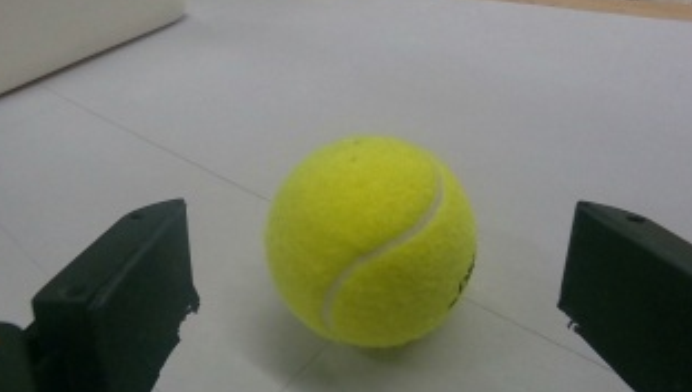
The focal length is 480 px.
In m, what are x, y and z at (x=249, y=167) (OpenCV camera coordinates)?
(-0.052, -0.015, 0.259)

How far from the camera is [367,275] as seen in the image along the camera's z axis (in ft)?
0.417

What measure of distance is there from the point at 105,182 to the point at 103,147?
0.042 metres

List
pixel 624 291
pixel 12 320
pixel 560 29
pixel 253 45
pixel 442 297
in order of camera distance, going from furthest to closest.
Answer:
pixel 253 45
pixel 560 29
pixel 12 320
pixel 442 297
pixel 624 291

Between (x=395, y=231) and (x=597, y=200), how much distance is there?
0.126m

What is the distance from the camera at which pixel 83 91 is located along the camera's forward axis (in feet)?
1.189

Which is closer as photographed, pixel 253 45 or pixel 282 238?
pixel 282 238

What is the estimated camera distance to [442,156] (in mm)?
247

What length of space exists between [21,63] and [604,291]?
1.393ft

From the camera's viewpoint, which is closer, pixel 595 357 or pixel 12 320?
pixel 595 357

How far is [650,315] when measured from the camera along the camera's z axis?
0.258 feet

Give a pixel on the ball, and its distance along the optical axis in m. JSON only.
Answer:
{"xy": [371, 240], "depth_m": 0.126}

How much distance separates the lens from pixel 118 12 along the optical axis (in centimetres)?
40.8

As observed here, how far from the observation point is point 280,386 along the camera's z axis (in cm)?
15.6

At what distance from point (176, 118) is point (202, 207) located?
0.341 feet

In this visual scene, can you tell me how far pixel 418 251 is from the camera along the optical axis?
0.127 meters

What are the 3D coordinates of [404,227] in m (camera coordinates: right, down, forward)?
(0.015, 0.008, 0.127)

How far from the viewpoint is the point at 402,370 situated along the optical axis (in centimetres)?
15.6
